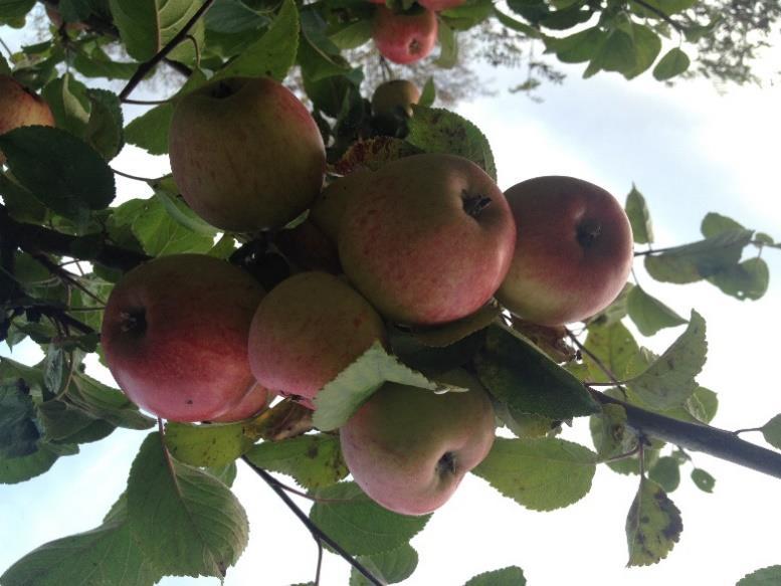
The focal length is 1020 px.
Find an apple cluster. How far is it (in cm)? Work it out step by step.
Position in the image: (379, 283)
Edge pixels: (118, 283), (620, 283)
Apparent span = 620 - 118 = 502 px
True span ≈ 19.9 cm
Distance = focal length × true span / apparent span = 1020 × 19.9 / 502 = 40.4 cm
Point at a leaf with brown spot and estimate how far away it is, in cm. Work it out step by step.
Position in the image: (651, 525)
Edge pixels: (647, 565), (655, 483)
Apparent span = √((655 - 647)² + (565 - 483)²) = 82 px
True span ≈ 3.9 cm
Distance = focal length × true span / apparent span = 1020 × 3.9 / 82 = 48.5 cm
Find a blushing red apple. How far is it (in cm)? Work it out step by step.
Position in the image: (427, 238)
Edge pixels: (343, 262), (512, 214)
Apparent span = √((512 - 343)² + (262 - 214)²) = 176 px
True span ≈ 6.6 cm
Distance = focal length × true span / apparent span = 1020 × 6.6 / 176 = 38.2 cm
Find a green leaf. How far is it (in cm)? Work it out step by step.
Position in the image: (183, 516)
Edge pixels: (136, 456), (226, 568)
Apparent span = √((226 - 136)² + (568 - 456)²) = 144 px
True span ≈ 6.8 cm
Distance = focal length × true span / apparent span = 1020 × 6.8 / 144 = 48.2 cm
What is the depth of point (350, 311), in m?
0.382
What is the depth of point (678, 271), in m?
0.562
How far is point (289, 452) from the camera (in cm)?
50.6
